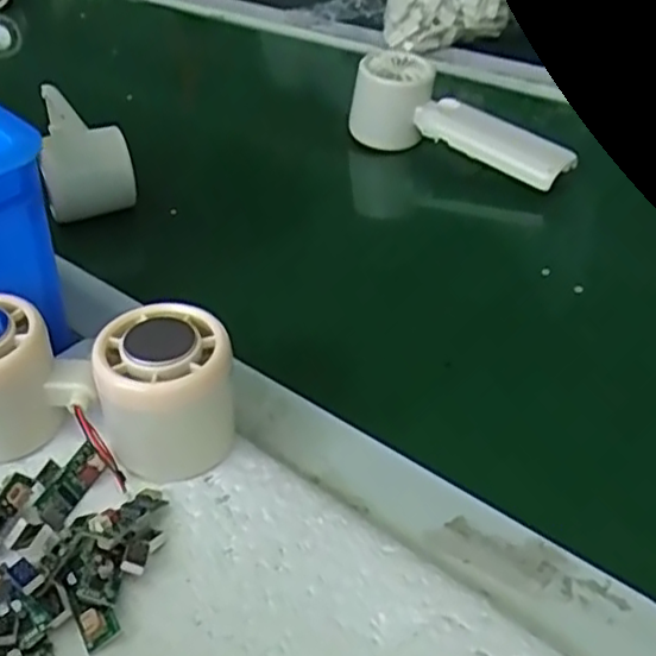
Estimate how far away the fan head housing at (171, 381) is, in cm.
32.8
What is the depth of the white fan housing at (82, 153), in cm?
53.4
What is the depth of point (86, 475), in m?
0.316
